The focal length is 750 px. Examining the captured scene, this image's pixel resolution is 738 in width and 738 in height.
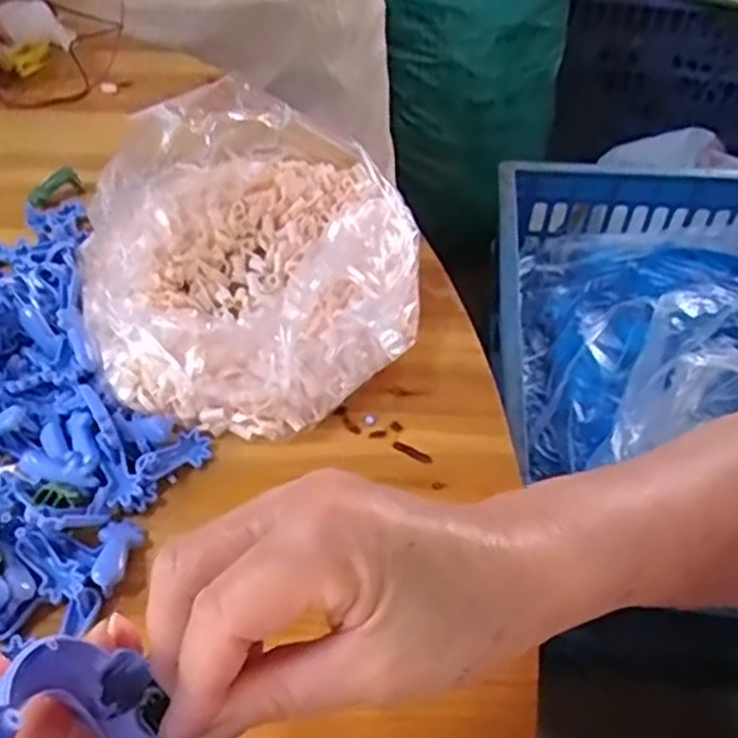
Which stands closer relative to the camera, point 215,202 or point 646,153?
point 215,202

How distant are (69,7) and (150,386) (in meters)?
0.49

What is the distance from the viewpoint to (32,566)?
32.9cm

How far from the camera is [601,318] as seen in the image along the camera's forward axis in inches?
42.87

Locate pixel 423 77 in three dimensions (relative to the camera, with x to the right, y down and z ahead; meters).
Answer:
(0.094, -0.512, 1.428)

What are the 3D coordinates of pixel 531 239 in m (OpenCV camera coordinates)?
(0.264, -0.205, 1.289)

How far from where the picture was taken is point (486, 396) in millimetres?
418

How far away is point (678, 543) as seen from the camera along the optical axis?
9.69 inches

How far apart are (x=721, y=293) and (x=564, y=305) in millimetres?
206

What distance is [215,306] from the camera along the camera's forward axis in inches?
18.00

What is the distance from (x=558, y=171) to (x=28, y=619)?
1.08 metres

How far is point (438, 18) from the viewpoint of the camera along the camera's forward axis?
1.40 m

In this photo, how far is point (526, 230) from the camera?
1.27 metres

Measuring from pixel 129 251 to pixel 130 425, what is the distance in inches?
3.77

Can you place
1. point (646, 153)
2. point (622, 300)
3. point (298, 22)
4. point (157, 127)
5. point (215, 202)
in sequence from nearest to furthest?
point (157, 127) → point (215, 202) → point (298, 22) → point (622, 300) → point (646, 153)

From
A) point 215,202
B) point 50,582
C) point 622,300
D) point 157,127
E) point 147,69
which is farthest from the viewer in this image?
point 622,300

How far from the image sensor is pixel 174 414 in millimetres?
388

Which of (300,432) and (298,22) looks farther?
(298,22)

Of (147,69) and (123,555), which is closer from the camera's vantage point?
(123,555)

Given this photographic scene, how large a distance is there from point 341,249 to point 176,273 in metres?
0.12

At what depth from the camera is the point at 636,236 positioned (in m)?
1.24

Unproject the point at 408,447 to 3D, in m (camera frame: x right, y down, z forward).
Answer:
(0.020, 0.042, 0.392)

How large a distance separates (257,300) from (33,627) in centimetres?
22.1
